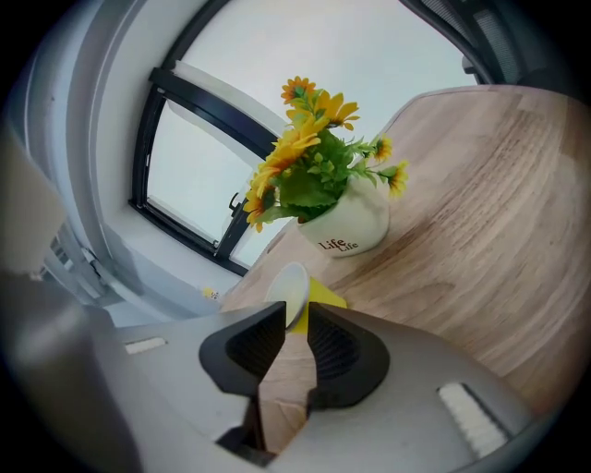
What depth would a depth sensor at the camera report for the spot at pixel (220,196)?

31.0 in

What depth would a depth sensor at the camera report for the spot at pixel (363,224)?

5.9 in

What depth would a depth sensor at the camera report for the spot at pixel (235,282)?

39.3 in

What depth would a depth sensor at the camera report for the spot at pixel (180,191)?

29.3 in

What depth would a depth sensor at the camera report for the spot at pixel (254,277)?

20.0 in

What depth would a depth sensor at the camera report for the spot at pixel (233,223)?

32.9 in

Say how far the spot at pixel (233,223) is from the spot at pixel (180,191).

17.1 in

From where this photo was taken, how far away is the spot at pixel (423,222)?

4.8 in

